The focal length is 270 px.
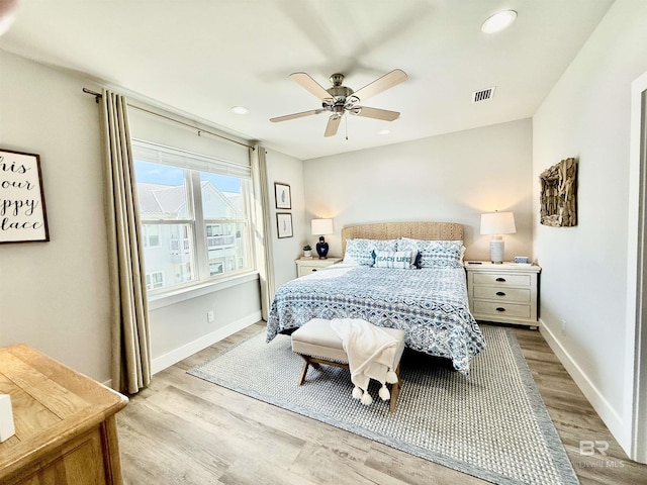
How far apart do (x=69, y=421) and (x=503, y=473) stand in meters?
1.94

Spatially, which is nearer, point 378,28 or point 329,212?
point 378,28

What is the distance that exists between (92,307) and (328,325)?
1.89 m

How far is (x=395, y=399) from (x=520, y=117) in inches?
142

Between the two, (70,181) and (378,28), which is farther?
(70,181)

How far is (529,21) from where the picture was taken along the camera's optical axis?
1.69m

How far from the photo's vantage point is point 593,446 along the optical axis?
1577mm

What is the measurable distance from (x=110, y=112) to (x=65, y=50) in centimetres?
47

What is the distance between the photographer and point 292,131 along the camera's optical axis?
3498 millimetres

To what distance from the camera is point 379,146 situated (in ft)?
14.2

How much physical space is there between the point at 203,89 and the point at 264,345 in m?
2.63

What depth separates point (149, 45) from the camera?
69.9 inches

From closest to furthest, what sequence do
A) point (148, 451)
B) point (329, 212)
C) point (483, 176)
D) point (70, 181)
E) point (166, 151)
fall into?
point (148, 451)
point (70, 181)
point (166, 151)
point (483, 176)
point (329, 212)

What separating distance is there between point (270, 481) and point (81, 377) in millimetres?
1081

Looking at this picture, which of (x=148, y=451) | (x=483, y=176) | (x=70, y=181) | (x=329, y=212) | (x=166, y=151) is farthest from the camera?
(x=329, y=212)

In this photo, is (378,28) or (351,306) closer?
(378,28)

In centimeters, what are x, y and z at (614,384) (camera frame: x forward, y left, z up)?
(167, -178, -87)

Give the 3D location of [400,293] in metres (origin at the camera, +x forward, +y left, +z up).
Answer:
(2.40, -0.68, -0.45)

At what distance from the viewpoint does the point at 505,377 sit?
89.3 inches

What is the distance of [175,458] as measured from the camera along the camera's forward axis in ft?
5.38

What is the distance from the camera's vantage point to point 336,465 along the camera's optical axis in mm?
1545

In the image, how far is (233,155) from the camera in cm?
358

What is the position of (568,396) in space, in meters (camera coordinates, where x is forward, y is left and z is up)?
(2.00, -1.80, -1.13)
